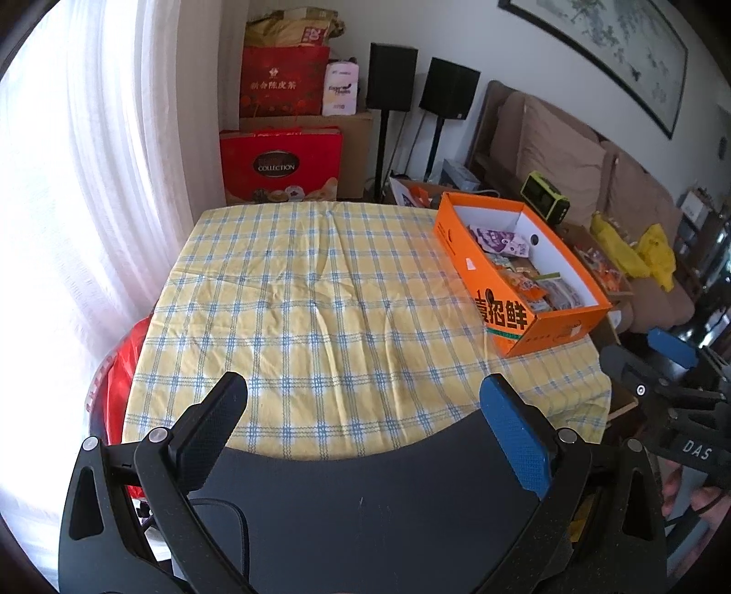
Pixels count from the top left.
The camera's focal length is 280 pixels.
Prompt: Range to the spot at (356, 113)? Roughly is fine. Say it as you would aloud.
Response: twenty-eight inches

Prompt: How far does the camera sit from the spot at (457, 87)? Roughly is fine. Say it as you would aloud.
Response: thirty inches

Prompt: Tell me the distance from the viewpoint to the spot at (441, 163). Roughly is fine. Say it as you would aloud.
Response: forty-five inches

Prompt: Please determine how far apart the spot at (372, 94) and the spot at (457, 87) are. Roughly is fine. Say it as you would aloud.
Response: thirteen inches

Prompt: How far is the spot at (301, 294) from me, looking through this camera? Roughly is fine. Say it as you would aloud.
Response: thirteen inches

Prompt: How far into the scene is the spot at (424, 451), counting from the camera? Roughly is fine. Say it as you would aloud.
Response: eight inches

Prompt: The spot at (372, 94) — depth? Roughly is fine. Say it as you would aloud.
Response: twenty-eight inches

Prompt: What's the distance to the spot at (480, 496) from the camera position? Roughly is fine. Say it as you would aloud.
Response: six inches

